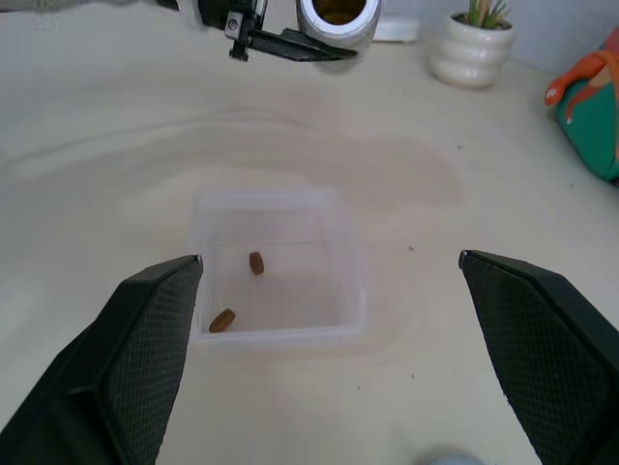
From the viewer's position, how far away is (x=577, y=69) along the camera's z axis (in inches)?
17.53

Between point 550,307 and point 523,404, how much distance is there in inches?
0.87

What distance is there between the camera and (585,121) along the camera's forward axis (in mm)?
413

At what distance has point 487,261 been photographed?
92mm

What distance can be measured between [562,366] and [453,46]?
21.98 inches

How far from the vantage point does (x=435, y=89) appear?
0.537 m

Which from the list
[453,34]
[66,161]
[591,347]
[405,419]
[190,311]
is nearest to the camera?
[591,347]

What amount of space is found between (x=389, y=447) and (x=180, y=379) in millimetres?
159

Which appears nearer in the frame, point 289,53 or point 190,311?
point 190,311

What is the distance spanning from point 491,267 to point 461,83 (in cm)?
53.6

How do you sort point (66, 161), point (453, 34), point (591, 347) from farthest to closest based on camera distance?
point (453, 34) → point (66, 161) → point (591, 347)

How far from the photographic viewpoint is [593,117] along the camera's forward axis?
0.401 meters

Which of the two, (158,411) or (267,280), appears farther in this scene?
(267,280)

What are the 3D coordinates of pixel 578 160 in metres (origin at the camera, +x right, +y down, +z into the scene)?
(0.315, -0.083, 0.434)

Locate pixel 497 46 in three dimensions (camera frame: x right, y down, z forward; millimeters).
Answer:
(257, -247, 502)

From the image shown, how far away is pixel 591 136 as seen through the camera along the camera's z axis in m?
0.403

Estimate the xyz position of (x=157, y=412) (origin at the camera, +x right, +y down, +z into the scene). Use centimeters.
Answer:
(-2.8, 3.4, 7.2)

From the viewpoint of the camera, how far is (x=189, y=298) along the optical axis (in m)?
0.093

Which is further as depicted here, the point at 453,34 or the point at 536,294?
the point at 453,34

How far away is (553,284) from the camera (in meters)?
0.073

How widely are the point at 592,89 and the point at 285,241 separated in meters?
0.383

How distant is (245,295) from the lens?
265 mm

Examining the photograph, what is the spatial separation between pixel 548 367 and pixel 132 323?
74 millimetres
